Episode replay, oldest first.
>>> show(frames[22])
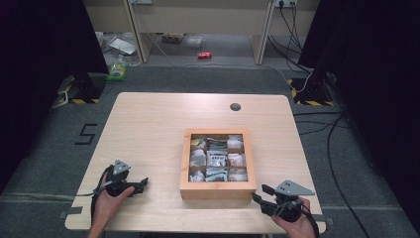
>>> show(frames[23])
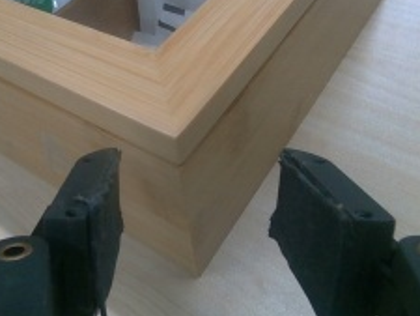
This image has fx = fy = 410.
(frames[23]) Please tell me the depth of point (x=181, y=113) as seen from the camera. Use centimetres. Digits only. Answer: 10.1
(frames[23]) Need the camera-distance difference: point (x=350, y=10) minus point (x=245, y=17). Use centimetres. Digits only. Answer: 8.0
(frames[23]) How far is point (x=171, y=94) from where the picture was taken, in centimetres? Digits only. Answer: 10.5
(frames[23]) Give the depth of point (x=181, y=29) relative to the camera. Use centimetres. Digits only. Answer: 11.9
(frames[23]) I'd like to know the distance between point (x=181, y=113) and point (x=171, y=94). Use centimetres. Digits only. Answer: 0.7
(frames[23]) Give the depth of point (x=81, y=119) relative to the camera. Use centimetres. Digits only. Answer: 11.3
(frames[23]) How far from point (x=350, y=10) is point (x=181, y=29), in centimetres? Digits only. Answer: 11.6
